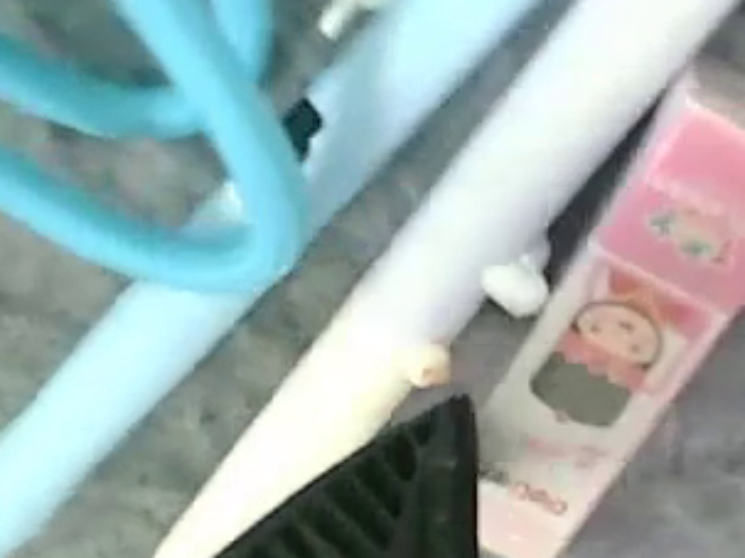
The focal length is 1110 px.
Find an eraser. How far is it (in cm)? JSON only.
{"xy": [662, 301], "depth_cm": 12.0}
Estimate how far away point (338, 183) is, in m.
0.122
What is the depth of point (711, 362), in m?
0.134
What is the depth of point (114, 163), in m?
0.127
